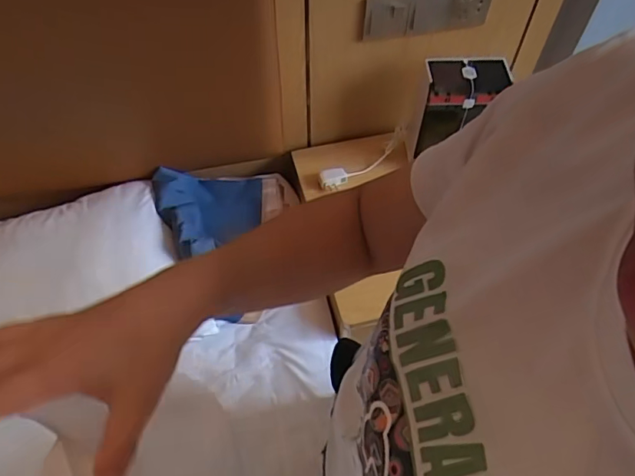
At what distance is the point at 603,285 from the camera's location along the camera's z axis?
0.741 ft

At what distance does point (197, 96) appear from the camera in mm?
1003

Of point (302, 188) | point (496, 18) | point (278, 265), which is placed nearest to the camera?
point (278, 265)

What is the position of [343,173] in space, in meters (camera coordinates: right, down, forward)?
(0.055, -0.136, 1.064)

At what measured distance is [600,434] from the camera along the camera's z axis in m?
0.208

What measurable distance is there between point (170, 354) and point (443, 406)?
0.170m

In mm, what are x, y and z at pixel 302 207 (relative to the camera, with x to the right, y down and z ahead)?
(-13, -26, 437)

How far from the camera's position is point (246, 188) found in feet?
3.648

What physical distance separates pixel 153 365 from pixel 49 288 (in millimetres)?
645

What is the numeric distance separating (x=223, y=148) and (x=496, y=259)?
1.015 metres

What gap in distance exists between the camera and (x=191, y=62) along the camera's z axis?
892 mm

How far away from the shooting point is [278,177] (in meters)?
1.127

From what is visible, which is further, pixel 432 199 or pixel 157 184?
pixel 157 184

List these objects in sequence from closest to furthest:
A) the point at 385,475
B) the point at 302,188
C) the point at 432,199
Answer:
the point at 385,475
the point at 432,199
the point at 302,188

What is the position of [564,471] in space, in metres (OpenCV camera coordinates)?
(0.104, 0.099, 0.214)

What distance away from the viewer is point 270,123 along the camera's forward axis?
1.189 metres

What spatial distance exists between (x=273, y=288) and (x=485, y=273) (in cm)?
18.2

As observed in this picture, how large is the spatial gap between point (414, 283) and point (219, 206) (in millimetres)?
837

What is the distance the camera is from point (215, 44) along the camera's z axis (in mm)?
859

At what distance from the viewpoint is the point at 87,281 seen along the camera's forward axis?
884 millimetres

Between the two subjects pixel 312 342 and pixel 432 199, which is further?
pixel 312 342

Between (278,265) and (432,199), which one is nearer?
(432,199)

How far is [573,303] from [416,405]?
10.4 centimetres
